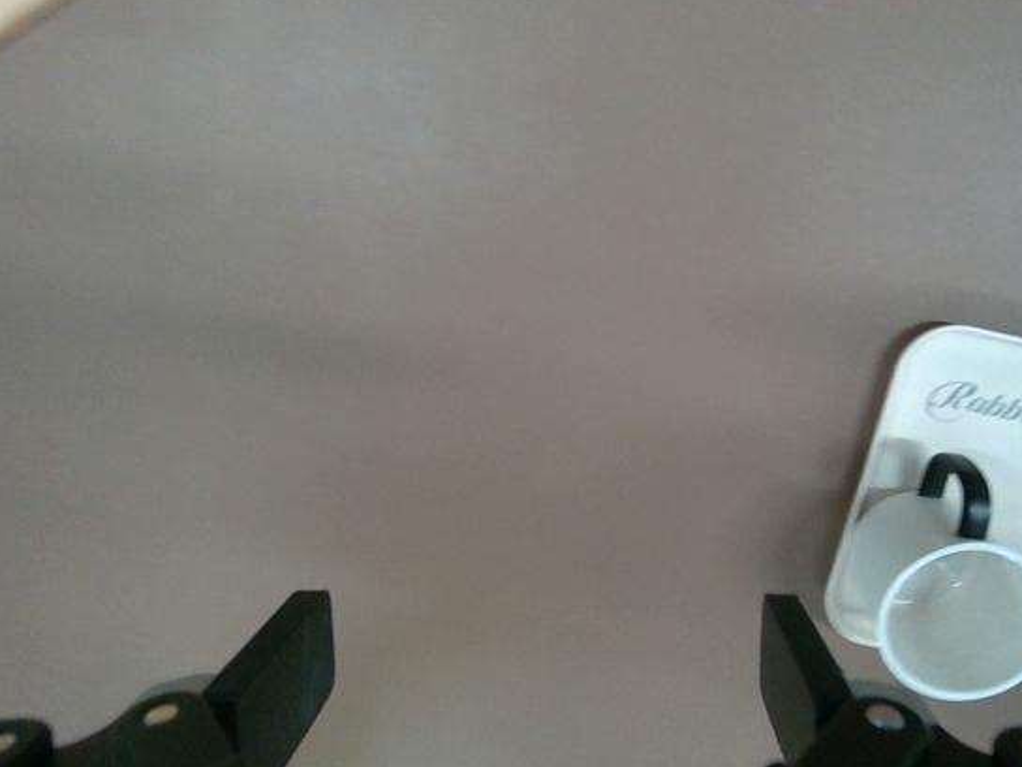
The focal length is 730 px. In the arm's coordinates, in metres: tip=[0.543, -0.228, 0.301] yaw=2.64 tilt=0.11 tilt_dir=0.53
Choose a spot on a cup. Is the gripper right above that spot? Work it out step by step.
Cup: at (968, 608)
Spot straight below the gripper: (604, 365)
Offset right in the image: about 0.232 m
Offset up in the image: about -0.157 m
Image right, in the arm's axes = (cos(yaw), sin(yaw)) = (cos(2.64), sin(2.64)) = (-0.877, 0.481)
Image up, in the arm's axes = (-sin(yaw), cos(yaw)) = (-0.481, -0.877)
Move = offset right * image right + offset up * image up = 0.232 * (-0.877, 0.481) + (-0.157) * (-0.481, -0.877) = (-0.128, 0.249) m
Target = tip + move = (0.543, -0.228) + (-0.128, 0.249) = (0.415, 0.021) m
Distance to move = sqrt((-0.128)^2 + 0.249^2) = 0.280 m
Lined up (within 0.02 m)? 0.280 >= 0.02, so no
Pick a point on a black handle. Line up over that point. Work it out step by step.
Black handle: at (947, 463)
Spot straight below the gripper: (604, 365)
Offset right in the image: about 0.202 m
Offset up in the image: about -0.051 m
Image right, in the arm's axes = (cos(yaw), sin(yaw)) = (cos(2.64), sin(2.64)) = (-0.877, 0.481)
Image up, in the arm's axes = (-sin(yaw), cos(yaw)) = (-0.481, -0.877)
Move = offset right * image right + offset up * image up = 0.202 * (-0.877, 0.481) + (-0.051) * (-0.481, -0.877) = (-0.153, 0.142) m
Target = tip + move = (0.543, -0.228) + (-0.153, 0.142) = (0.390, -0.086) m
Distance to move = sqrt((-0.153)^2 + 0.142^2) = 0.209 m
Lined up to begin with (within 0.02 m)? 0.209 >= 0.02, so no
